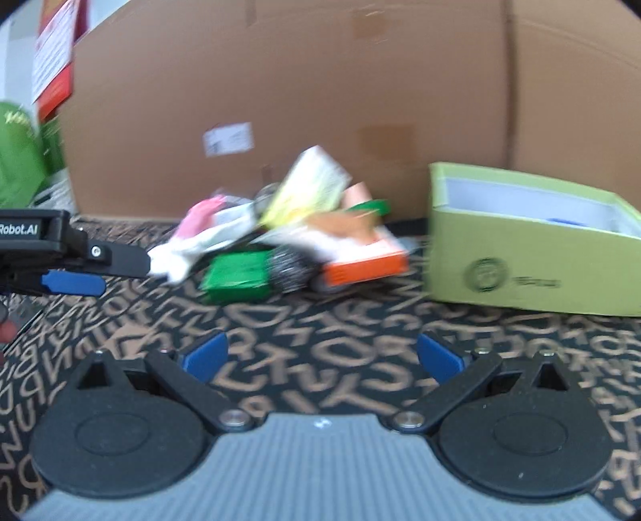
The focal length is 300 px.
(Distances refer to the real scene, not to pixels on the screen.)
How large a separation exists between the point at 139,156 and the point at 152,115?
0.087 meters

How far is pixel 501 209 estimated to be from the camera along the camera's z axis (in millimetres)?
281

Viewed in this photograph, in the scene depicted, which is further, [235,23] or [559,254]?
[235,23]

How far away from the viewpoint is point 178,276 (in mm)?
312

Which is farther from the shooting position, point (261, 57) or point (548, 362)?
point (261, 57)

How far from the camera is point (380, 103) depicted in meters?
0.291

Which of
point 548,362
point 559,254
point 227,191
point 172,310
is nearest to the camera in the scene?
point 548,362

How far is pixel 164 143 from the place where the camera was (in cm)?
41.0

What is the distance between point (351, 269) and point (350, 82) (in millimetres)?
209

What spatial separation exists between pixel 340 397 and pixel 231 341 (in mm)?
101

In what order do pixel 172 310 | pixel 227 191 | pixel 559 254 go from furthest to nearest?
pixel 227 191
pixel 172 310
pixel 559 254

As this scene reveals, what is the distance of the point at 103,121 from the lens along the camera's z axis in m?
0.443

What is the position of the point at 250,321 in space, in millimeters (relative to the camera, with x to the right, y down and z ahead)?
(-63, 50, 250)

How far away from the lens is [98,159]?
49.5 cm

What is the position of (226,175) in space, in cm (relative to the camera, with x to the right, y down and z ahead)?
(-13.6, -12.4, 39.0)

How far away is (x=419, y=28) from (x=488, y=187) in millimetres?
193

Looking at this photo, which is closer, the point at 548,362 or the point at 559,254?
the point at 548,362

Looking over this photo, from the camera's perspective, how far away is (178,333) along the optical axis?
0.235 meters

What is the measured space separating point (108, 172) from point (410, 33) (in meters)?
0.617

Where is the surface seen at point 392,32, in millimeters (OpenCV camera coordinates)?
(75, -250, 243)

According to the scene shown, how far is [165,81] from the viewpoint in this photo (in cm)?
35.9

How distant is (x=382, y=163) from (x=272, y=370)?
0.826 feet

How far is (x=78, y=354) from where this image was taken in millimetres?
200
